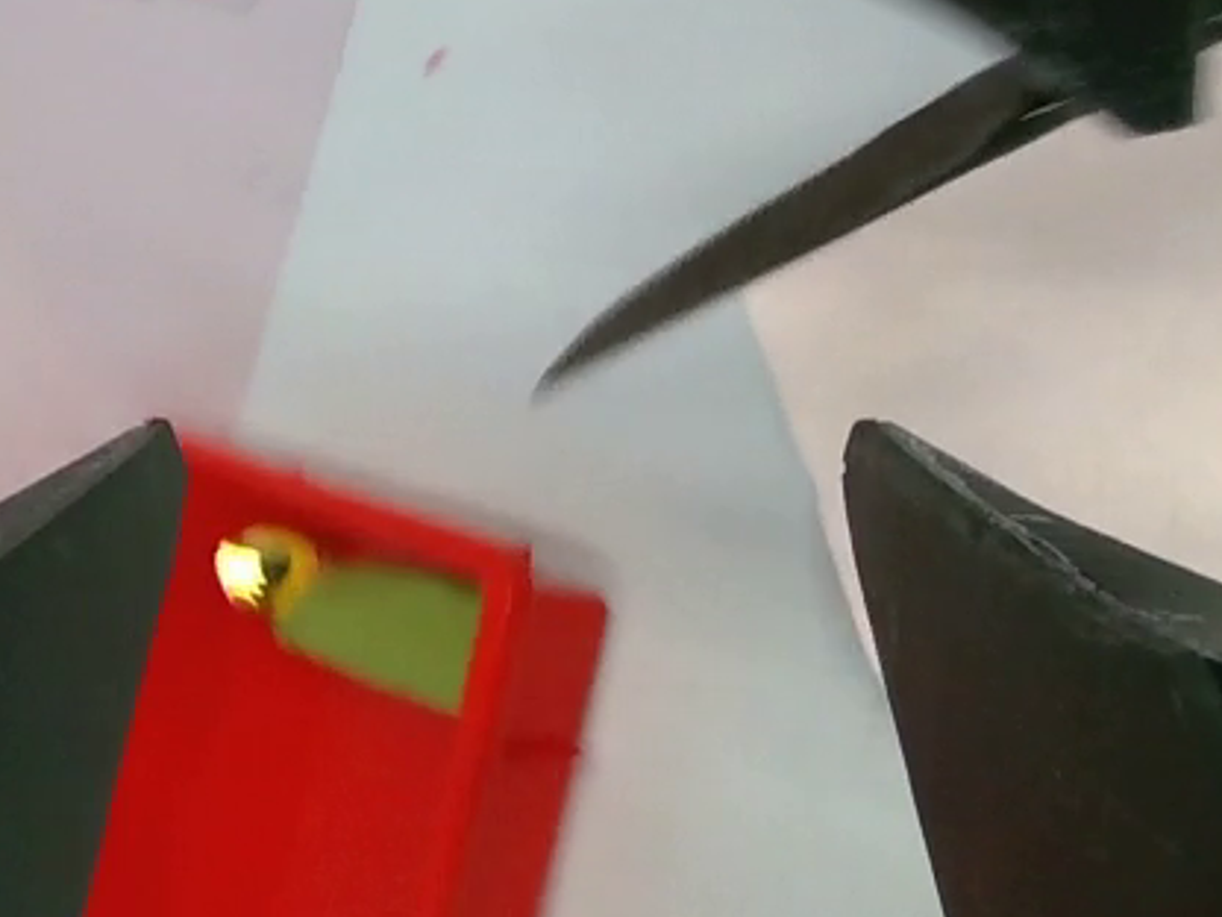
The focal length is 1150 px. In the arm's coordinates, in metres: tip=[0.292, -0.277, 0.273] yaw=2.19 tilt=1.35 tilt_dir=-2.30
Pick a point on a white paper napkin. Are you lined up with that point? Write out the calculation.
White paper napkin: pixel (1179, 336)
Where the gripper would land if it went straight down: (1171, 617)
Offset right in the image ≈ 0.018 m
Offset up in the image ≈ 0.078 m
Image right, in the arm's axes = (cos(yaw), sin(yaw)) = (cos(2.19), sin(2.19)) = (-0.580, 0.814)
Image up, in the arm's axes = (-sin(yaw), cos(yaw)) = (-0.814, -0.580)
Move = offset right * image right + offset up * image up = 0.018 * (-0.580, 0.814) + 0.078 * (-0.814, -0.580) = (-0.074, -0.031) m
New position = tip + move = (0.292, -0.277) + (-0.074, -0.031) = (0.218, -0.308) m
Distance to move = sqrt((-0.074)^2 + (-0.031)^2) = 0.080 m
Lined up (within 0.02 m)? 0.080 >= 0.02, so no
